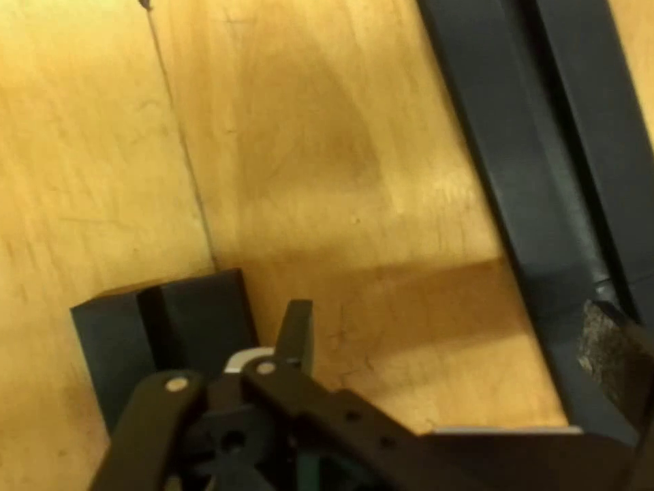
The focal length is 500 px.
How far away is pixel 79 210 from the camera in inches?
8.02

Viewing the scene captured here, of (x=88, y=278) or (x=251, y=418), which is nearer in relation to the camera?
(x=251, y=418)

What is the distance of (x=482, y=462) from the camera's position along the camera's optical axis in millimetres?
86

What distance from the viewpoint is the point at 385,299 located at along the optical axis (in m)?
0.21

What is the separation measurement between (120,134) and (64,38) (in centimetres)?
4.0

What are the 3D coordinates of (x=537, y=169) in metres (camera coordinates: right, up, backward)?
(0.084, 0.030, -0.196)

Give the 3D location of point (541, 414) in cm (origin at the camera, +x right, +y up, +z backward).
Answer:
(9.4, -7.4, -21.4)

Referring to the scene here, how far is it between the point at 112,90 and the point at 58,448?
0.15 metres

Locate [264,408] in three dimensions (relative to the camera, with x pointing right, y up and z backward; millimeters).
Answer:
(-13, -35, -106)

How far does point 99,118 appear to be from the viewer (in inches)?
7.84

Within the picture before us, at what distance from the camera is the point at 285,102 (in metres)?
0.20

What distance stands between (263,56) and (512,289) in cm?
13.9

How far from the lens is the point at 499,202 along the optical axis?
0.20 meters

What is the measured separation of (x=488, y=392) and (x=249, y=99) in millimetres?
158

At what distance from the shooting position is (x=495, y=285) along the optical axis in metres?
0.21

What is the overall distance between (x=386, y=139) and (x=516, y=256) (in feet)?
0.23

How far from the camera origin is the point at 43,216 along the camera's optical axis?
20.4 cm

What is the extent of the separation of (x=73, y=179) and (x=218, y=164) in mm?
57

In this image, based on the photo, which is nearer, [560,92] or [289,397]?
[289,397]

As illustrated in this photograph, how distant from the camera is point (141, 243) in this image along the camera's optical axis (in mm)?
205
